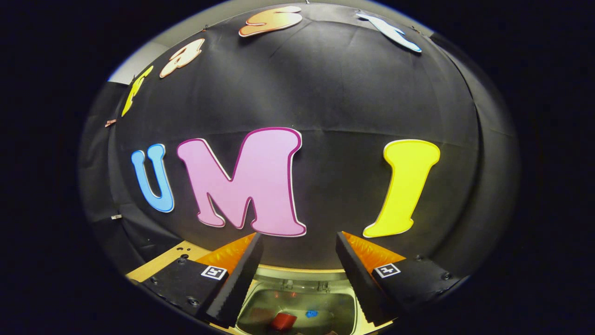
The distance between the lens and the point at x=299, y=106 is 26.7 centimetres.
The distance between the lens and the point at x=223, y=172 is 32.6 centimetres.
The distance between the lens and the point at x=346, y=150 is 28.3 centimetres.
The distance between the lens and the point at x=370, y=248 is 10.0 centimetres.
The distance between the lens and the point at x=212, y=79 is 26.1 centimetres.
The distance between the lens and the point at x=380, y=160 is 28.0 centimetres.
